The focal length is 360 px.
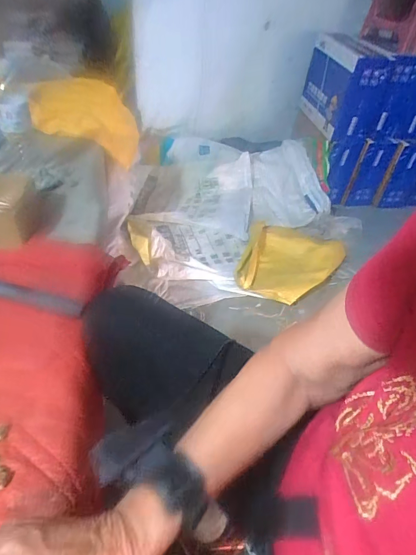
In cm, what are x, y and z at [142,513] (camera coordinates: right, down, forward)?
(-4.5, 16.3, 24.8)

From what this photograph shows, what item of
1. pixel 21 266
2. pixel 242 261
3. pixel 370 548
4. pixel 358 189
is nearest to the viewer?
pixel 370 548

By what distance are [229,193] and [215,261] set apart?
14.48 inches

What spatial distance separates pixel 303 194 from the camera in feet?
5.079

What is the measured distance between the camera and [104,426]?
40.9 centimetres

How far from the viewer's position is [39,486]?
13.04 inches

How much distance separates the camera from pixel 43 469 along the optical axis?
0.345 metres

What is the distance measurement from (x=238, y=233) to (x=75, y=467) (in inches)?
43.21

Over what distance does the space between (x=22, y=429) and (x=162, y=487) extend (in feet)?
0.636

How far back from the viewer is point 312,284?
1.194 meters

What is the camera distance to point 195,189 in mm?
1576

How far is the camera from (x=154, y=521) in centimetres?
24.5

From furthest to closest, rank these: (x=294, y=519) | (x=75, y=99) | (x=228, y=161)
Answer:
(x=228, y=161), (x=75, y=99), (x=294, y=519)

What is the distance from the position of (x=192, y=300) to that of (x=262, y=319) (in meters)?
0.232

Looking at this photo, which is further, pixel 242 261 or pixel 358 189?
pixel 358 189

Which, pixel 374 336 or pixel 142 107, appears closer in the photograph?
pixel 374 336

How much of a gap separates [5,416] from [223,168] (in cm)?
134.2

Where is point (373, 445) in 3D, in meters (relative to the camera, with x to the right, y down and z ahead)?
(0.109, 0.110, 0.235)

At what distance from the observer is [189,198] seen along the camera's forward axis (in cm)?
160.5

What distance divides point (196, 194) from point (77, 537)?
1.446 metres

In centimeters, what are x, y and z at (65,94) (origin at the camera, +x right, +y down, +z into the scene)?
(-40.5, -52.1, 101.9)

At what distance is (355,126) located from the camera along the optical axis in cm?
144.1

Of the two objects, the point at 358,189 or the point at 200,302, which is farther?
the point at 358,189
